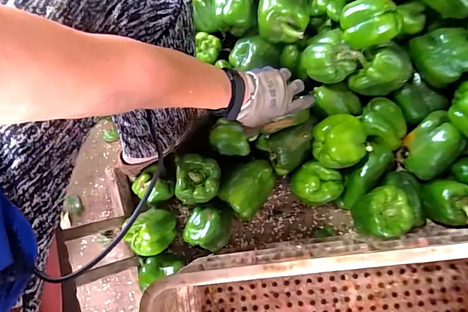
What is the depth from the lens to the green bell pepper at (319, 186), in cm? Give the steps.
Opposite edges: (289, 183), (344, 183)
Physical size across the view ≈ 10.3 cm
Size in the image = 344 - 289 = 55 px
Focal length ≈ 340 px
Distance from the camera = focal length * physical size / size in the image = 340 * 10.3 / 55 = 63.7 cm
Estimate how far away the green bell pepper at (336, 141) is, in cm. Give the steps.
Opposite edges: (339, 114), (339, 169)
Physical size across the view ≈ 9.6 cm
Size in the image = 169 - 114 = 55 px
Distance from the camera = focal length * physical size / size in the image = 340 * 9.6 / 55 = 59.3 cm
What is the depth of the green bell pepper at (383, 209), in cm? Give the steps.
Opposite edges: (351, 213), (414, 213)
Physical size across the view ≈ 10.5 cm
Size in the image = 414 - 351 = 63 px
Distance from the camera = focal length * physical size / size in the image = 340 * 10.5 / 63 = 56.7 cm
